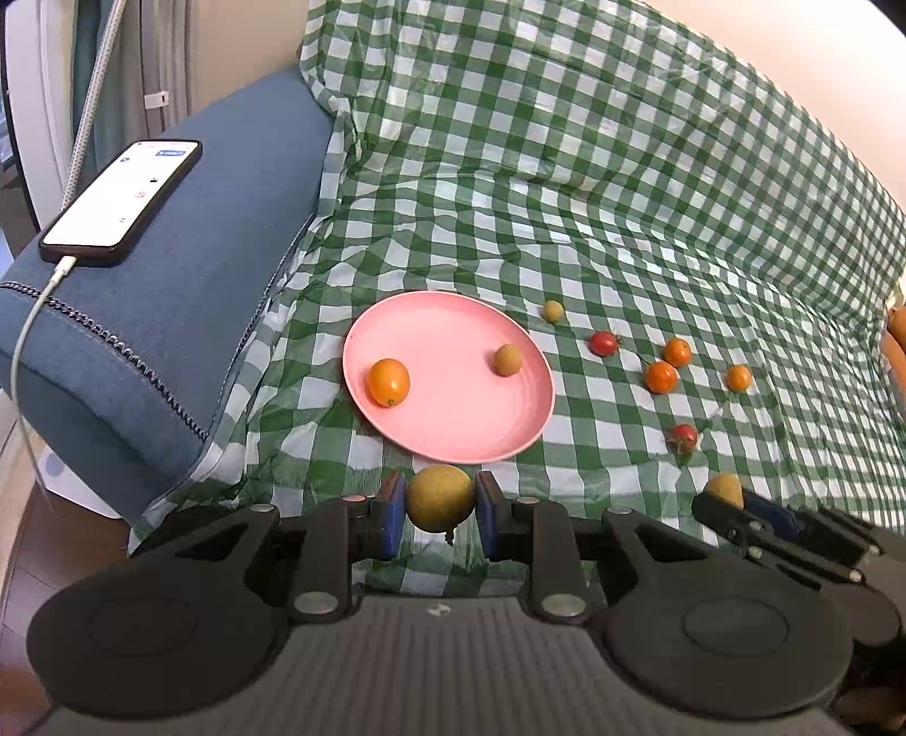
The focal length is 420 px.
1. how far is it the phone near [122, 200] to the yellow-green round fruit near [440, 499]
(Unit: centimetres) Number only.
29.0
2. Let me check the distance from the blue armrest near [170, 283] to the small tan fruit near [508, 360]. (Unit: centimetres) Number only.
30.8
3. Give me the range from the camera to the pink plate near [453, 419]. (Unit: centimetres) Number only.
37.7
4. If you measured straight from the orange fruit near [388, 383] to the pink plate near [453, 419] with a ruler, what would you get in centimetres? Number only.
6.9
